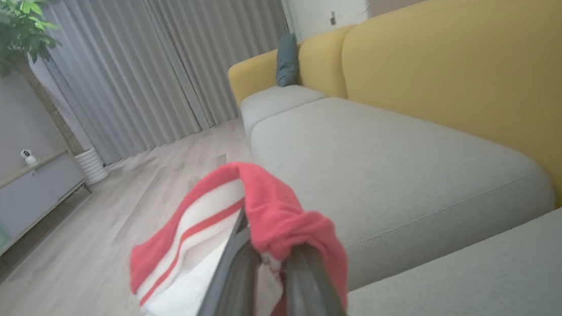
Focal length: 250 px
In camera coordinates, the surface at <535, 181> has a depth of 0.50 meters.
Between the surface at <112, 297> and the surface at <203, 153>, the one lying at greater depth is the surface at <203, 153>.
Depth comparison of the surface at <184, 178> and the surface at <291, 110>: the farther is the surface at <184, 178>.
